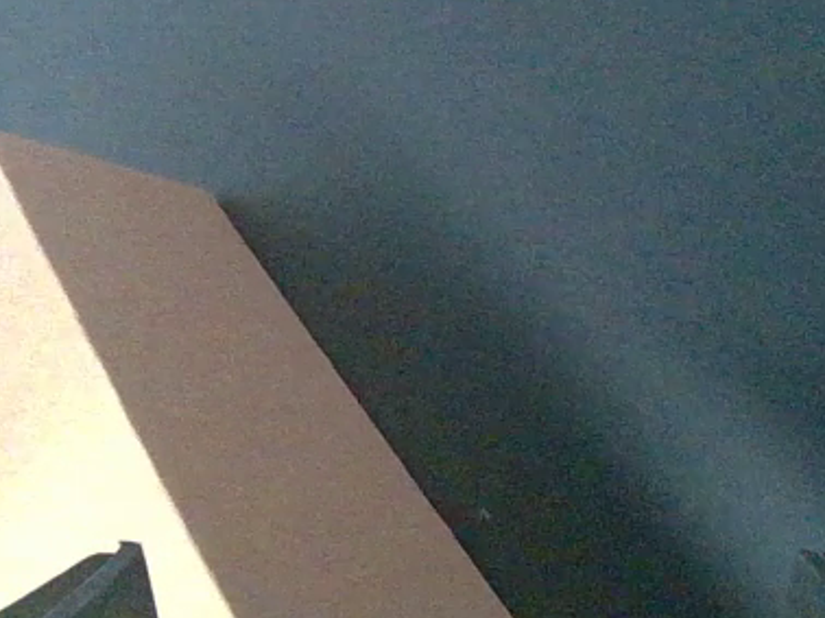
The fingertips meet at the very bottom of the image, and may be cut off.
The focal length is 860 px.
To line up with the sloping cardboard at (77, 376), the gripper must shift left.
Seen from the camera, the sloping cardboard at (77, 376) lies at a depth of fourteen centimetres.
